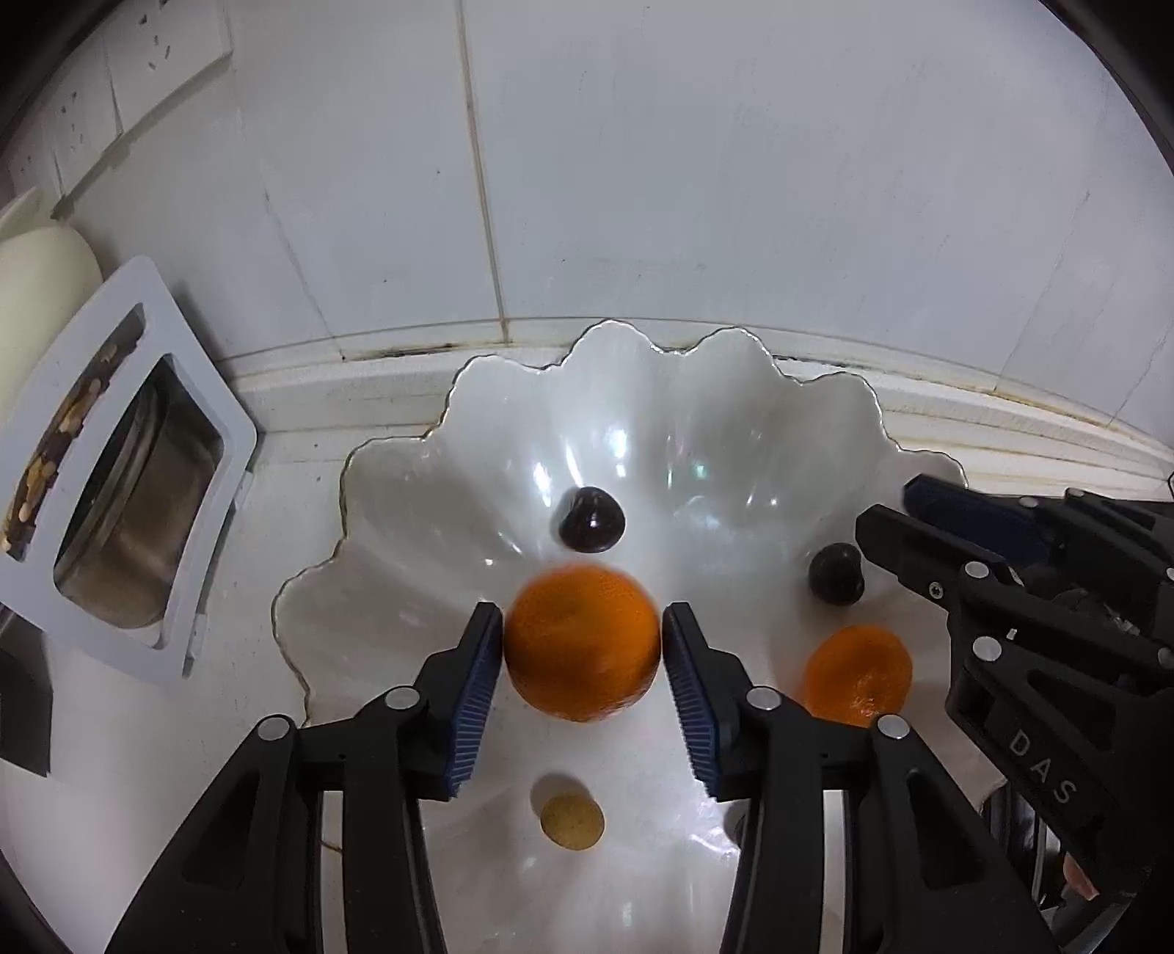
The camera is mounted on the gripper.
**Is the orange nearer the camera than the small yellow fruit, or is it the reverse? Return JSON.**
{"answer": "orange"}

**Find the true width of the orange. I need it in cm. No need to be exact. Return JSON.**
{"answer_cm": 4}

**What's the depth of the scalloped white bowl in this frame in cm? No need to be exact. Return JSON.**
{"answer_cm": 17}

